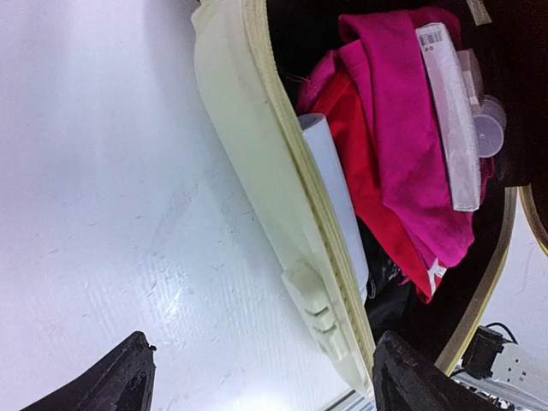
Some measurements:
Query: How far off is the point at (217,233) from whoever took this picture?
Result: about 212 mm
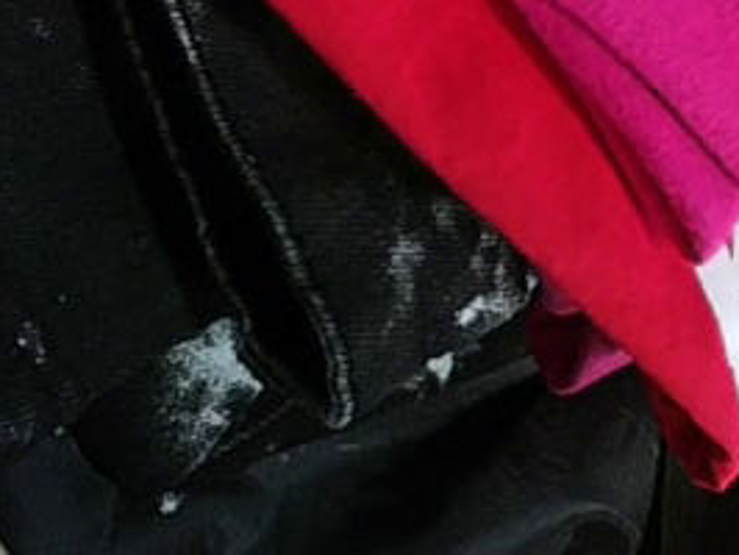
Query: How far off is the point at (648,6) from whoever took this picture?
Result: about 117 mm
